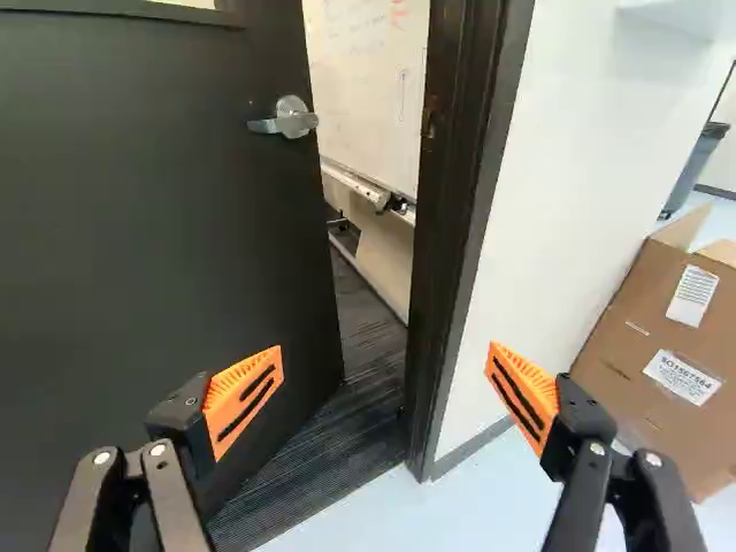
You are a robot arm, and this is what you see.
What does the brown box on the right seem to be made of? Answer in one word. Cardboard
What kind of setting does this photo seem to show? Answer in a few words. An office doorway
Between the whiteboard at column 374, row 82 and the spot at column 133, row 123, what's closest to the camera? the spot at column 133, row 123
So how far away from us is the spot at column 458, row 128 in this picture? No need to be exact. 352 mm
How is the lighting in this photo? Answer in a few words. Bright indoor lighting
camera to the handle at column 285, row 119 distance pls
No need to be exact. 528 mm
